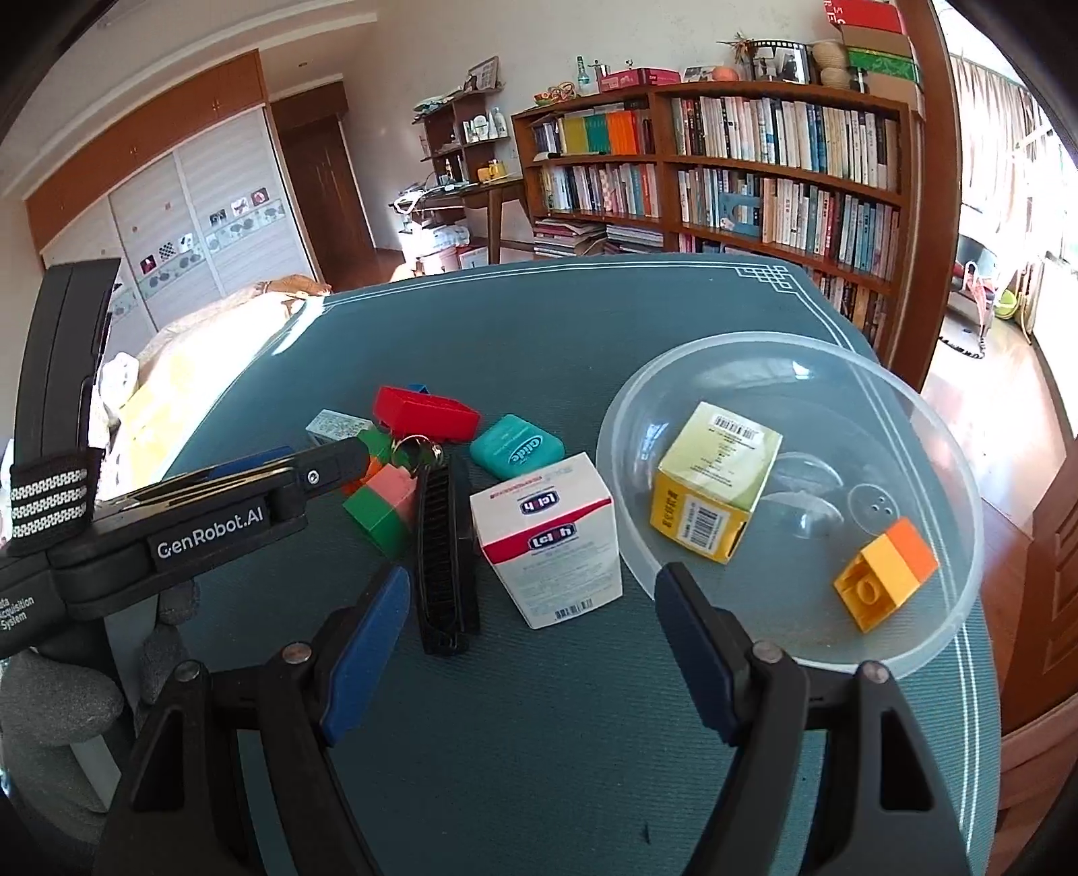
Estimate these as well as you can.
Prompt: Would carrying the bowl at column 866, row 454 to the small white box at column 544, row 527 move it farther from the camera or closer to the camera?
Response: closer

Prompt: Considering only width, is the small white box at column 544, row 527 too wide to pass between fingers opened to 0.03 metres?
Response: yep

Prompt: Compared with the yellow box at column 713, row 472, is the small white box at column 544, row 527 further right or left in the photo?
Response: left

